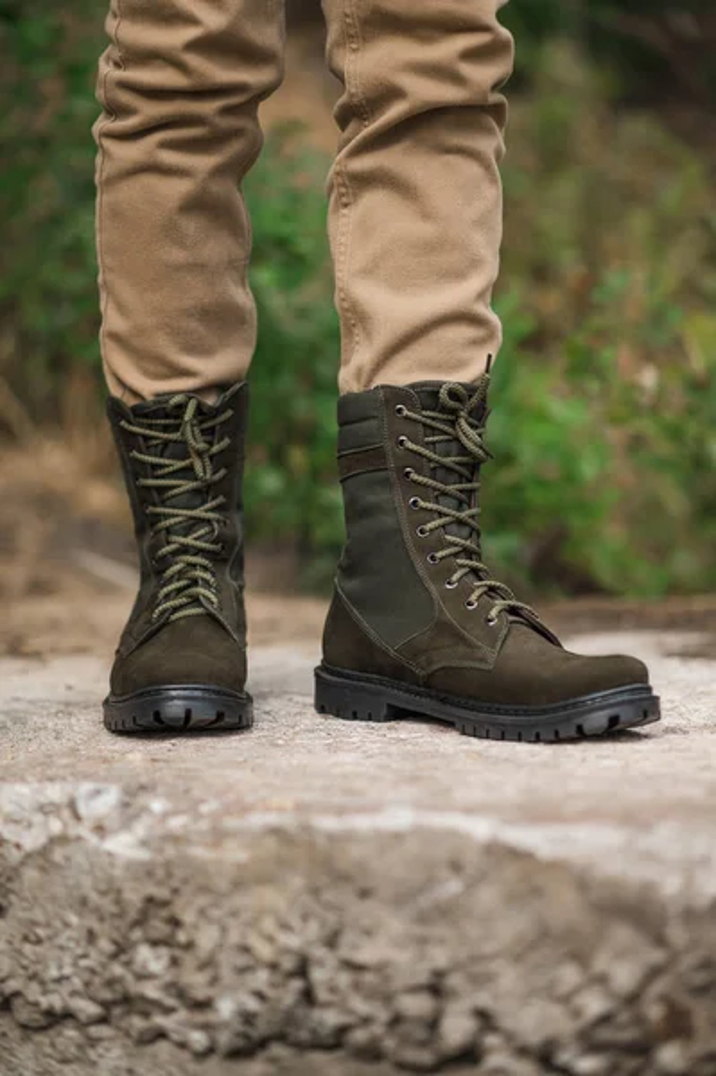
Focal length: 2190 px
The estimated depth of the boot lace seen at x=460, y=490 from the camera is 168.2 cm.
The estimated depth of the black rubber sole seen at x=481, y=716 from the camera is 161.9 cm.
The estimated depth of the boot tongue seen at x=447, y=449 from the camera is 167.8 cm.
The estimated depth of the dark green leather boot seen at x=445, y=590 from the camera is 165.4 cm.
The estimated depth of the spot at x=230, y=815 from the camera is 143.5 cm.
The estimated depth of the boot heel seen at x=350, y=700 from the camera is 170.7 cm.
